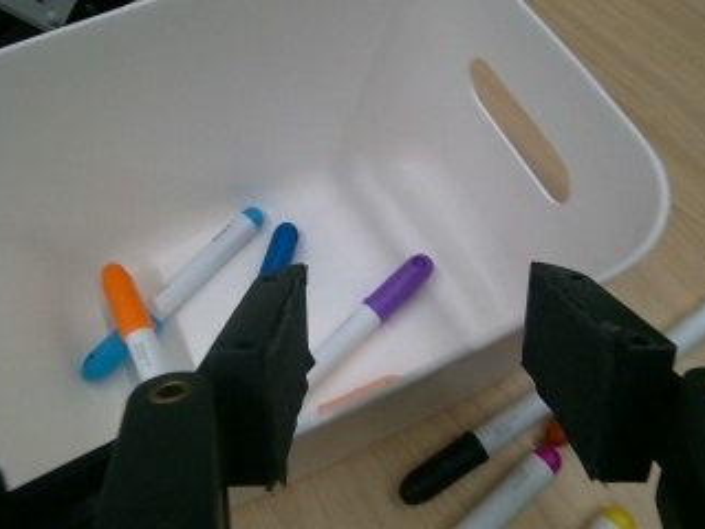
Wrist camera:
Where along the depth axis is the spot at pixel (439, 137), counting from the camera?
Answer: 282 millimetres
What is the direct line distance between the purple marker at (373, 307) and the spot at pixel (481, 137)?
Answer: 109 millimetres
the depth at the spot at pixel (241, 102)?
Answer: 256 millimetres
How much distance separates the camera from the spot at pixel (113, 351)?
Answer: 269 millimetres
Camera distance of the purple marker at (373, 307)?
Answer: 274 millimetres
Say the depth of the spot at pixel (205, 247).
Answer: 297 millimetres
Estimate the distance between the camera and the spot at pixel (481, 137).
Answer: 243 millimetres
Estimate depth: the spot at pixel (364, 36).
Answer: 249 millimetres
